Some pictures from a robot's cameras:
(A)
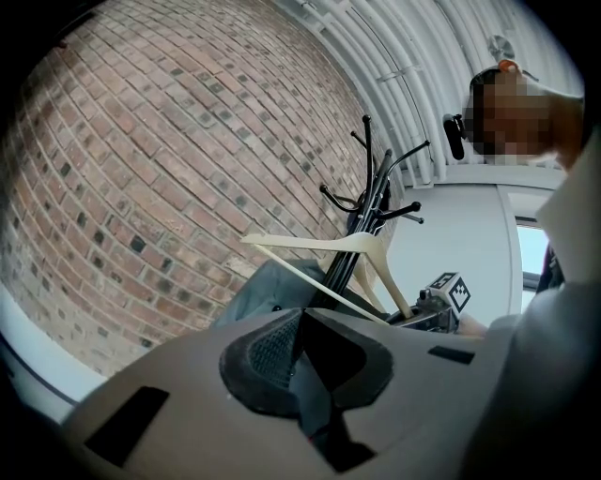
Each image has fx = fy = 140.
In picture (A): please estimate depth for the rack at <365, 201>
34.2 centimetres
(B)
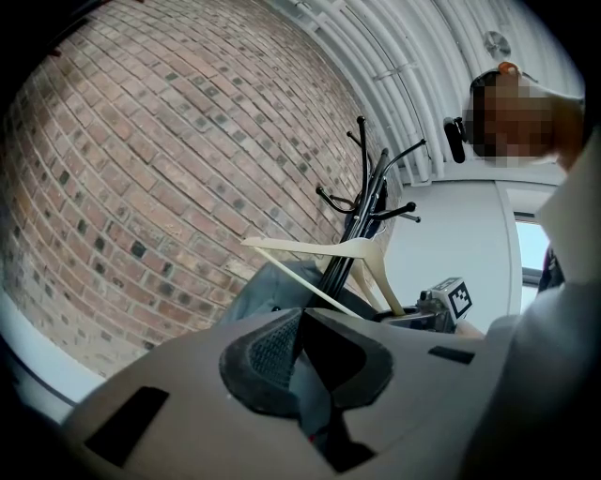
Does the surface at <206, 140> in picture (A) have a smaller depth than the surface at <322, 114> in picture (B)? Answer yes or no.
yes
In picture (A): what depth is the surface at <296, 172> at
53.9 centimetres
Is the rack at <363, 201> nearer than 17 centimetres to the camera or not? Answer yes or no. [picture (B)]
no
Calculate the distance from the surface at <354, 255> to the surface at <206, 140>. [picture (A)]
53.5 centimetres
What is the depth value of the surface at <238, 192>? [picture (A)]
42.1 centimetres
